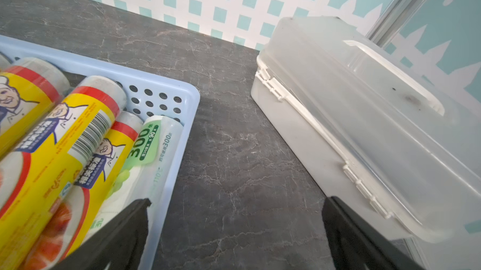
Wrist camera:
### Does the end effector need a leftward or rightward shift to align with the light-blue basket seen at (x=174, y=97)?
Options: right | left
left

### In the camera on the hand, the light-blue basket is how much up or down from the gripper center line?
up: 1.5 centimetres

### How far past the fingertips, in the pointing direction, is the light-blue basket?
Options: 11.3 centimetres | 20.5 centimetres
11.3 centimetres

